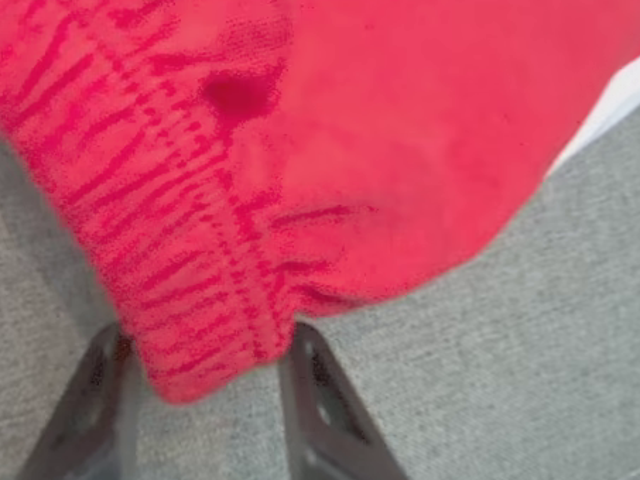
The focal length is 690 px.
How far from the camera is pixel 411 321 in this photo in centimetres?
14.3

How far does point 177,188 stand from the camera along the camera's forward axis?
9.2 cm

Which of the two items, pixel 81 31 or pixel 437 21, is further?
pixel 437 21

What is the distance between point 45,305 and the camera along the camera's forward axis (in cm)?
11.2

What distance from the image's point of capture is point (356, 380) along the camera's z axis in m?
0.14

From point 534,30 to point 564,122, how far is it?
0.02m

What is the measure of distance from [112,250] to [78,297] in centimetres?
2.9

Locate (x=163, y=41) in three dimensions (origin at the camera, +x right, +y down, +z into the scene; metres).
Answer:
(-0.022, -0.028, 0.098)

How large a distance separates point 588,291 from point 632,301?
0.01 metres

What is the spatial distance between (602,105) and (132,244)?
0.378ft

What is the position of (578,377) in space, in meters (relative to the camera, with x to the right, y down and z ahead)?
(0.056, 0.030, 0.158)

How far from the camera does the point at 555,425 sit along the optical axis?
153 mm

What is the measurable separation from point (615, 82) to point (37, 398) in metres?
0.14

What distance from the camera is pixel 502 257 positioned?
15.5cm

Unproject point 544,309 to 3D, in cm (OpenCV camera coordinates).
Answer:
(4.8, 1.5, 15.7)

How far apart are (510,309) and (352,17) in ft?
0.23

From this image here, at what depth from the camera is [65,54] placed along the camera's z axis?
0.09 metres

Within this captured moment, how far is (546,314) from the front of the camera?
6.19 inches

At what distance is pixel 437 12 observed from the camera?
13.4cm
